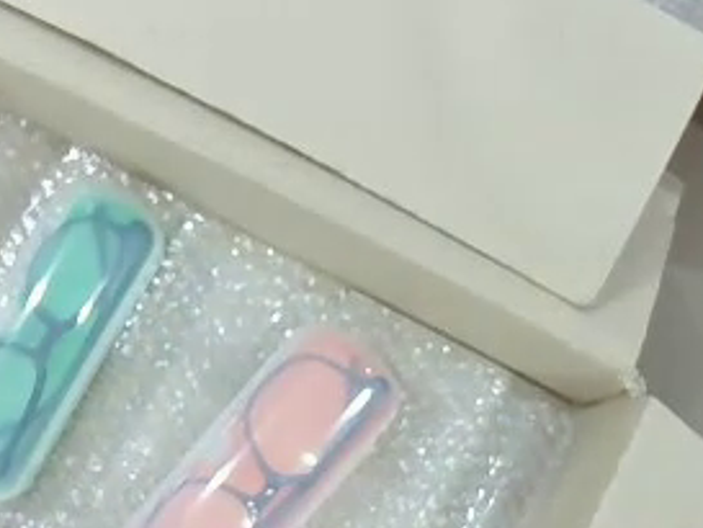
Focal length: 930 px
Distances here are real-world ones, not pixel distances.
How distant is the spot at (354, 14) from the spot at (477, 153)?
Answer: 8.3 centimetres
The spot at (387, 328) or the spot at (477, 153): which one is farther away from the camera?
Answer: the spot at (387, 328)
Give the depth of the spot at (178, 341) relative to the camera.
Answer: 45.0 centimetres
How far away does the spot at (354, 14) sit from the point where this was shot?
Answer: 39.8 centimetres
